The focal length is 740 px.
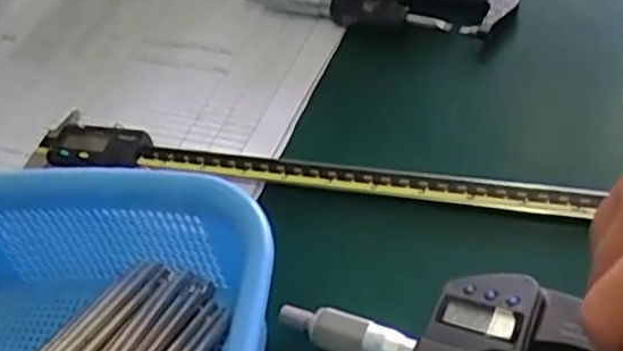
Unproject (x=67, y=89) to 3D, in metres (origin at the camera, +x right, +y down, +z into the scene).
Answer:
(-0.165, -0.059, 0.503)

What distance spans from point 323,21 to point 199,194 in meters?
0.195

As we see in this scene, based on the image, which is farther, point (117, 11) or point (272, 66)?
point (117, 11)

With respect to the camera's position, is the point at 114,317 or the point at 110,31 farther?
the point at 110,31

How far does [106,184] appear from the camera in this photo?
341 millimetres

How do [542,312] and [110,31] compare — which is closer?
[542,312]

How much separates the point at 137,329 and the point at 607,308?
224 mm

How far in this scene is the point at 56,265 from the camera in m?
0.389

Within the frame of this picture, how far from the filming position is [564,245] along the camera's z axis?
0.347 metres

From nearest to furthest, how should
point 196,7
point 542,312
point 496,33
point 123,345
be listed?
point 542,312
point 123,345
point 496,33
point 196,7

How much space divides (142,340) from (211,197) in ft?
0.280

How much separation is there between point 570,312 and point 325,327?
107 mm

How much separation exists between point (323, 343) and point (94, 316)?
113mm

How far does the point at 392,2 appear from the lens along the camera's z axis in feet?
1.493

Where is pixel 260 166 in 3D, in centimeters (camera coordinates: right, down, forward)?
(-2.8, -0.5, 40.8)

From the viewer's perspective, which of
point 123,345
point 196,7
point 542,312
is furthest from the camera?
point 196,7

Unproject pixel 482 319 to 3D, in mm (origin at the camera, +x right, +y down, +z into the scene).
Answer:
(73, 61, 314)

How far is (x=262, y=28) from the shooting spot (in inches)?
19.45

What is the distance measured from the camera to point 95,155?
432 millimetres

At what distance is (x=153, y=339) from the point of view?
1.175 ft

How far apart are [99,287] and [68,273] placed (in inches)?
0.70

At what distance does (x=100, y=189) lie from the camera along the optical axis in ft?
1.124

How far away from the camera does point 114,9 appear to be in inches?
21.08
